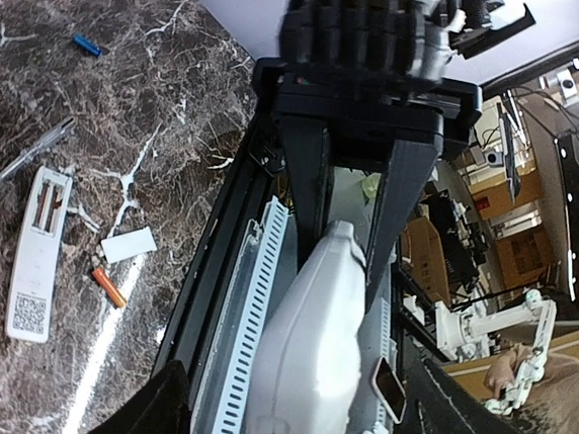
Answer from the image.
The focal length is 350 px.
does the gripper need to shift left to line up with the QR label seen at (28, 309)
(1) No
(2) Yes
2
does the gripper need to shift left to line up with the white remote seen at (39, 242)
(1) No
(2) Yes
2
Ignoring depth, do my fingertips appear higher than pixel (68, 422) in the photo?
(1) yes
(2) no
1
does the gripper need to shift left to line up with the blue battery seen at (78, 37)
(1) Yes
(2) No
1
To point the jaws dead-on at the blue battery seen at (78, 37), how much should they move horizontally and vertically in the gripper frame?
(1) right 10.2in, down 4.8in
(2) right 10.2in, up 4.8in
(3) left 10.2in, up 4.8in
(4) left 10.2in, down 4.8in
3
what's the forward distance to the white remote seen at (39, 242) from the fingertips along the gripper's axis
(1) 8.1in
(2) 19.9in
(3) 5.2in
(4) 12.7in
3
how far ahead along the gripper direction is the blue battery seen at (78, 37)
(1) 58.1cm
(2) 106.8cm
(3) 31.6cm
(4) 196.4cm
3
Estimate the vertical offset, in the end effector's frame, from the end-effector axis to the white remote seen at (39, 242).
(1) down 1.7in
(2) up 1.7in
1
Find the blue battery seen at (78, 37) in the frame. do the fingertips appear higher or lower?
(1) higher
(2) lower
2
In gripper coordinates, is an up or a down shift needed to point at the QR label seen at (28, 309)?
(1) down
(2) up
1
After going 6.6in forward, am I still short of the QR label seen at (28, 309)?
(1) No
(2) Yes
1
